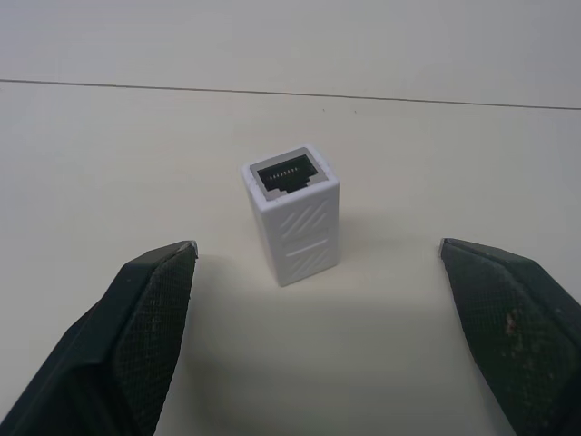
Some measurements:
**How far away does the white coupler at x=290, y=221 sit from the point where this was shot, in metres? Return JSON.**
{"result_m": 0.088}

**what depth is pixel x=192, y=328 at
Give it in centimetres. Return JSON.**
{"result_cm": 10.0}

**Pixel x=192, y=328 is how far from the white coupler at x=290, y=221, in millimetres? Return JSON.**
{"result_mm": 42}

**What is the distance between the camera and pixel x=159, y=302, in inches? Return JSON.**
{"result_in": 2.8}

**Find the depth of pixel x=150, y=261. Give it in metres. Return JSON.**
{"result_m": 0.078}

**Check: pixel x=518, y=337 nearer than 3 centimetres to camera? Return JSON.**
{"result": false}

